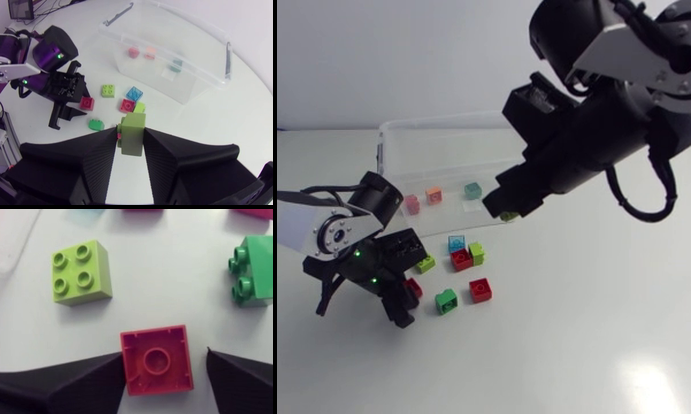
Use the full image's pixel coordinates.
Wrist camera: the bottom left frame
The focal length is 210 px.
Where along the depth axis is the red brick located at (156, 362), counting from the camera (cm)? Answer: 10 cm.
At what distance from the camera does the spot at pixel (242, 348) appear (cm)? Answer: 11 cm.
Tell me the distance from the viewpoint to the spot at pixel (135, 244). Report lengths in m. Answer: 0.13 m.
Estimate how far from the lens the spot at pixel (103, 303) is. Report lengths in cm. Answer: 13 cm.
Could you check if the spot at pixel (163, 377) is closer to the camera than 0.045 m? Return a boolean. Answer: False
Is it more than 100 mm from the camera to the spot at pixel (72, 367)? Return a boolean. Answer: False
